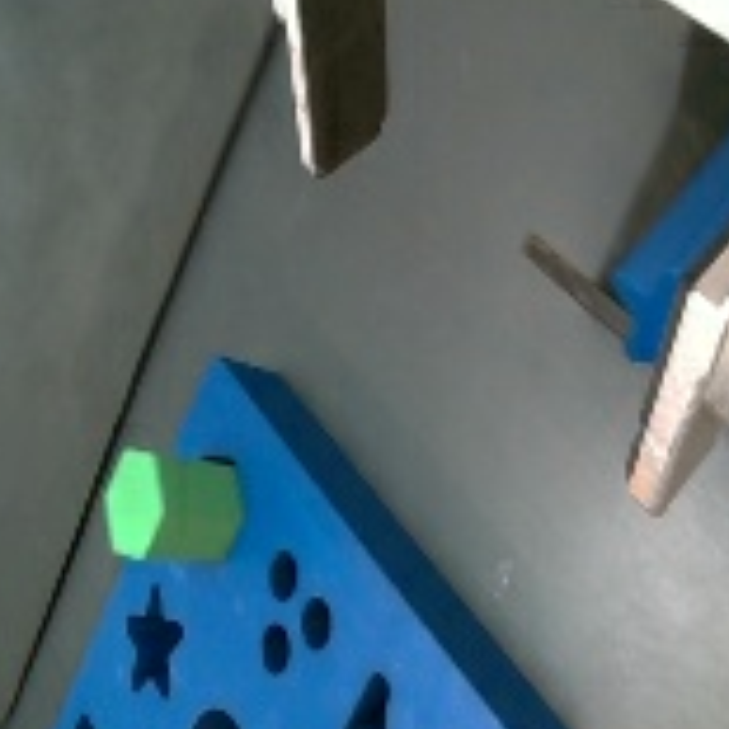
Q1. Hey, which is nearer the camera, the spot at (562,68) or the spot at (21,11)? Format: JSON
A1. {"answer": "spot at (562,68)"}

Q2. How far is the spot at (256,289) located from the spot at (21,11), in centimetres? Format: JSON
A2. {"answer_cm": 17.8}

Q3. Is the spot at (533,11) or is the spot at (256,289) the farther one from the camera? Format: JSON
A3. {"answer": "spot at (256,289)"}

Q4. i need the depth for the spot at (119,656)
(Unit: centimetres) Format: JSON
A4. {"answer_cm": 41.9}

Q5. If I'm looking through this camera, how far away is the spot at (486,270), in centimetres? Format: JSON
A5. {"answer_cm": 37.1}

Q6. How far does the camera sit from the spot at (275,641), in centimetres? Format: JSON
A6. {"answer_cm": 36.6}

